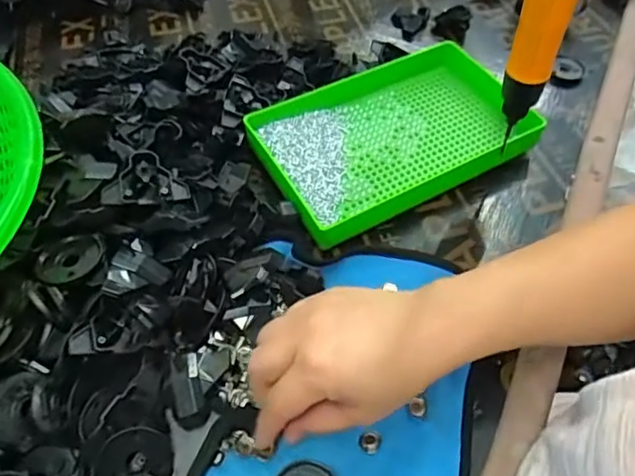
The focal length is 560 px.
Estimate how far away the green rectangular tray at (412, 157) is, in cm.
52.9
